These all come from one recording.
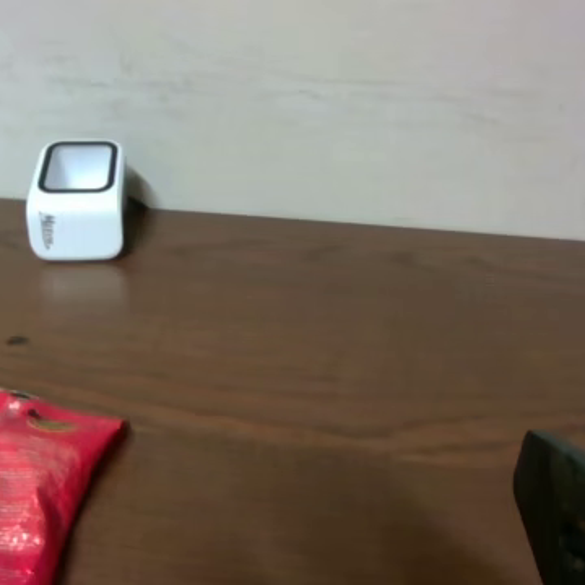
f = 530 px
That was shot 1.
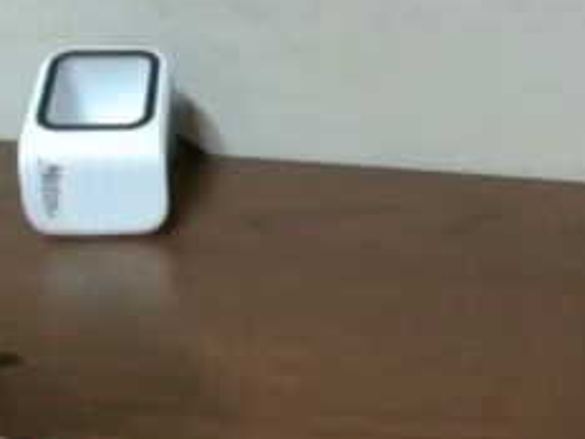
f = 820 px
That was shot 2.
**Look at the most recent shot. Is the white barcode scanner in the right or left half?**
Left

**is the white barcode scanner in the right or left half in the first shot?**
Left

